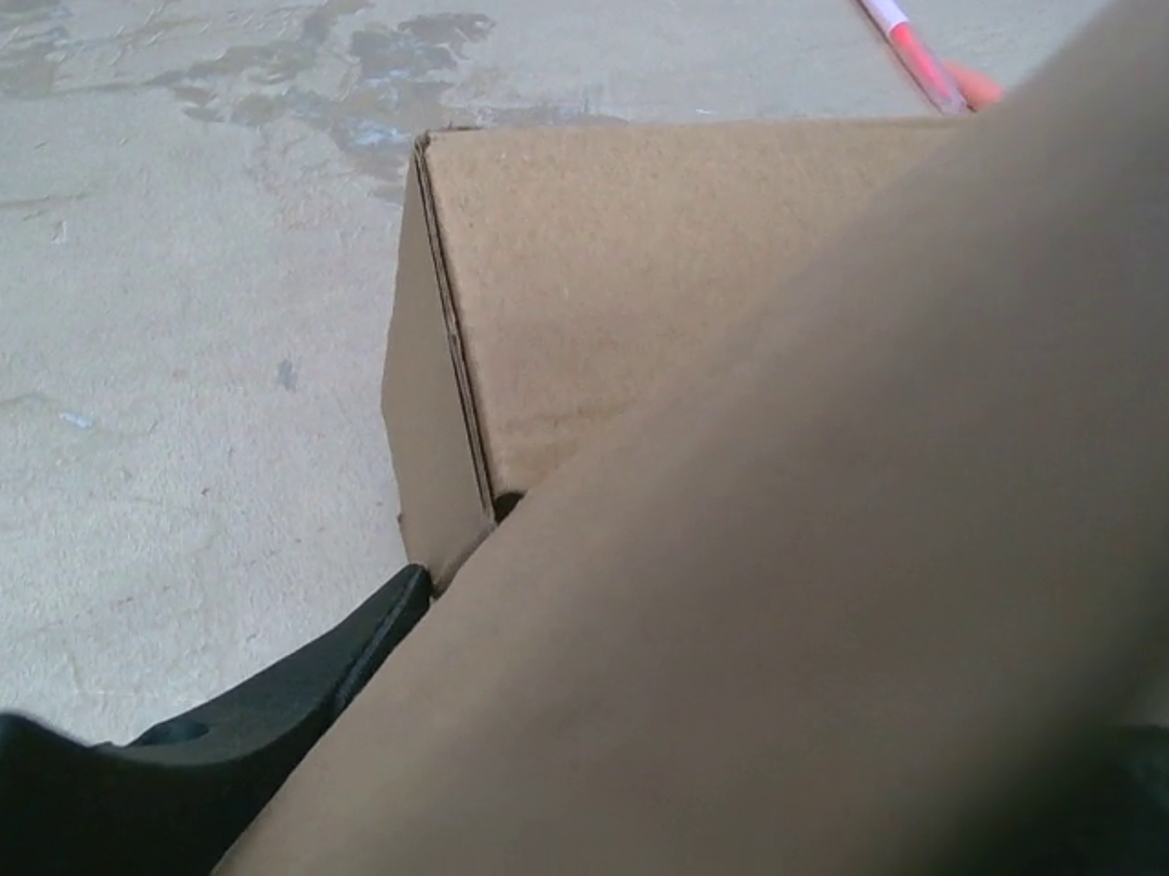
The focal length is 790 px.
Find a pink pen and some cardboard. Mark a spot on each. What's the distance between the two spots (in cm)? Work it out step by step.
Pink pen: pixel (936, 83), depth ~ 30.8 cm
Cardboard: pixel (596, 238), depth ~ 10.0 cm
Difference across the image ~ 18.9 cm
Depth difference = 30.8 - 10.0 = 20.8 cm
Distance = sqrt(difference across the image**2 + depth difference**2) = sqrt(18.9**2 + 20.8**2) = 28.1 cm
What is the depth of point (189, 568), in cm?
17.9
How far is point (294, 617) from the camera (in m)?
0.174
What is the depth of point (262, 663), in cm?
16.8
